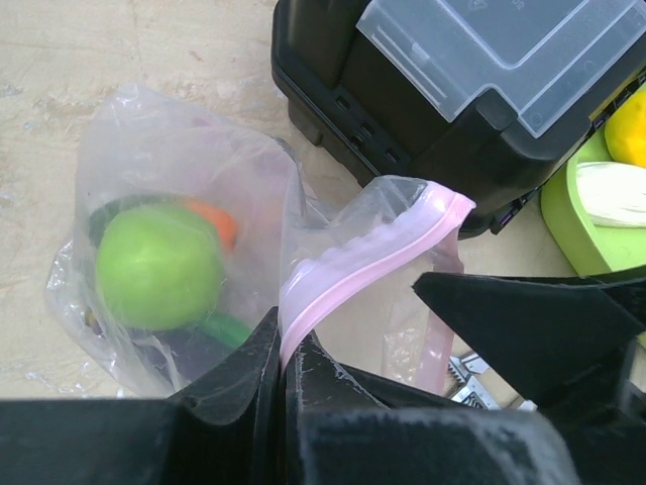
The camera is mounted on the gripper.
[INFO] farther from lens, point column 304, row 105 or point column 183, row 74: point column 183, row 74
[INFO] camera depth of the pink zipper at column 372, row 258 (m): 0.124
